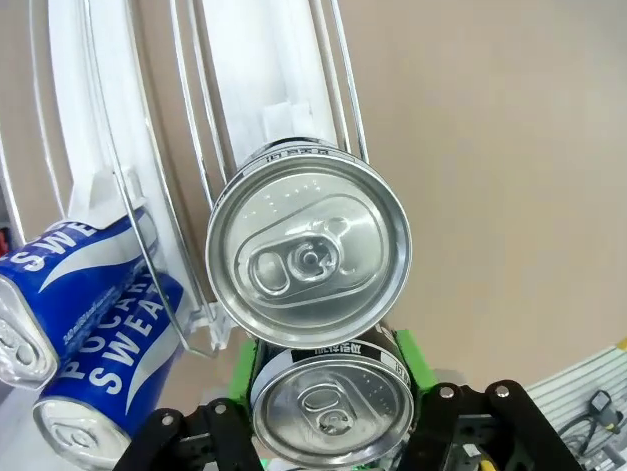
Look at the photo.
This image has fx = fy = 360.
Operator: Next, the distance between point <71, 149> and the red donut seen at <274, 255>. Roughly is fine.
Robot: No red donut in view
Operator: What distance separates point <300, 289> from the camera? Roughly is fine.
Robot: ~10 cm
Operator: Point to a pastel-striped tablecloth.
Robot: No pastel-striped tablecloth in view
Operator: depth of point <351, 77>
Roughly is fine.
Robot: ~21 cm
